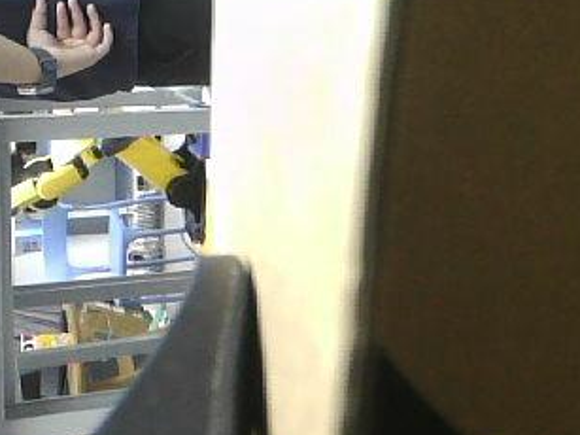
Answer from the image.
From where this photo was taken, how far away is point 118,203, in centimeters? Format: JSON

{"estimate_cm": 449.3}

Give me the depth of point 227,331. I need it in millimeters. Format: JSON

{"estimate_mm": 98}

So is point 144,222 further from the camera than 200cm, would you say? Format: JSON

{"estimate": true}

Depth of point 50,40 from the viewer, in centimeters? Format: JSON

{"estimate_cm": 135.8}

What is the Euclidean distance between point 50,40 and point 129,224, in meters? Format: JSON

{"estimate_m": 3.198}

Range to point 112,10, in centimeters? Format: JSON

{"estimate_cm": 138.1}

